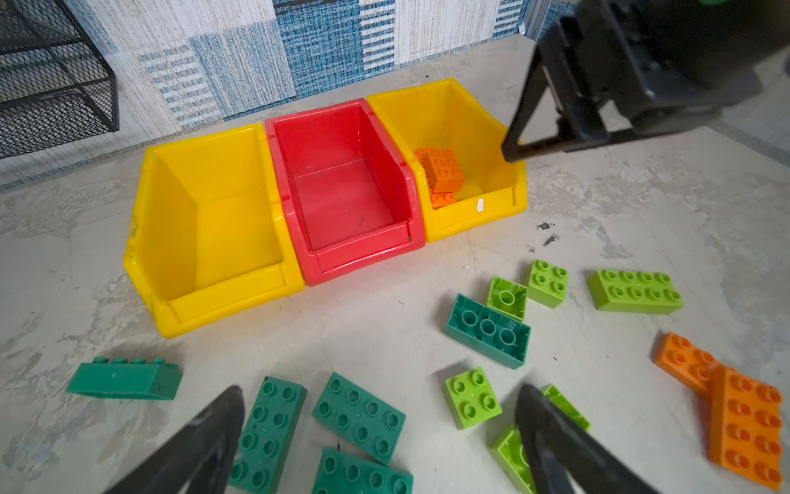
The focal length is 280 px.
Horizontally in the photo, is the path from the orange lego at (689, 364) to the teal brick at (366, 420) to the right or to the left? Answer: Left
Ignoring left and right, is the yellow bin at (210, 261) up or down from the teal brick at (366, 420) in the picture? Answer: Up
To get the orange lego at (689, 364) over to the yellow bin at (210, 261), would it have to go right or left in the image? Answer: Left
